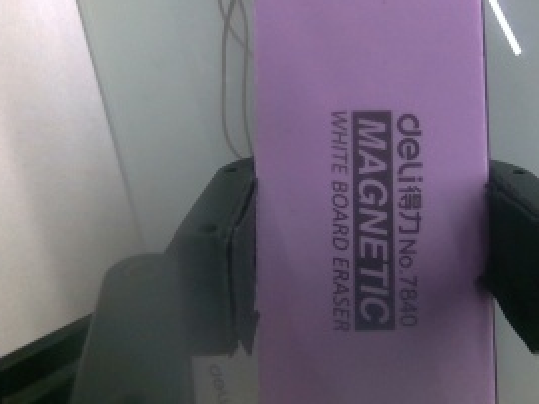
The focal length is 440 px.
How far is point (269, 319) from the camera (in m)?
0.08
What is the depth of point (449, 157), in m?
0.08
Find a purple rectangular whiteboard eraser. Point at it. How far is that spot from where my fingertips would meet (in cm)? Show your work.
Where the fingertips would meet: at (364, 197), depth ≈ 11.2 cm
Purple rectangular whiteboard eraser: at (375, 307), depth ≈ 7.7 cm
Forward = object depth - fingertip depth = 7.7 - 11.2 = -3.5 cm
Right of the fingertips ≈ -0.1 cm
Down from the fingertips ≈ 1.7 cm
Straight-line distance = √(forward² + right² + down²) = √((-3.5)² + (-0.1)² + 1.7²) = 3.9 cm
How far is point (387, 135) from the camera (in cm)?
7.9
